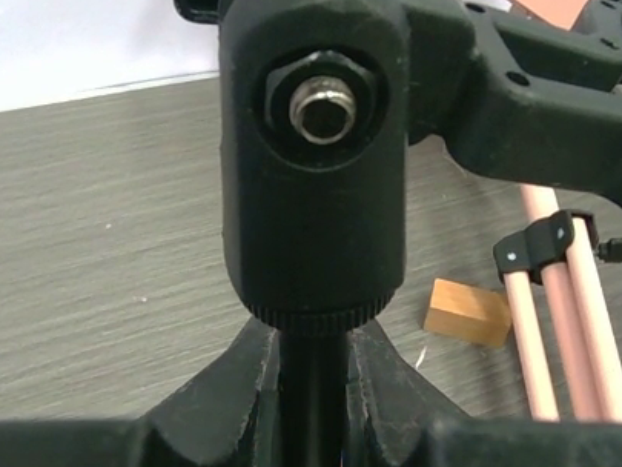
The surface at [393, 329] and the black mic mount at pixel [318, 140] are 14 inches apart.
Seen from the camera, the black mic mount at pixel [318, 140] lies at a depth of 3 inches.
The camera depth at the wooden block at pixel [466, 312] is 16 inches.
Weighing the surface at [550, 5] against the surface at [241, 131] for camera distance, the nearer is the surface at [241, 131].
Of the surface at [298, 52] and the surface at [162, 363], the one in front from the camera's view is the surface at [298, 52].
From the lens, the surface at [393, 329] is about 16 inches away.
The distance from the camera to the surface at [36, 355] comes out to 15 inches.
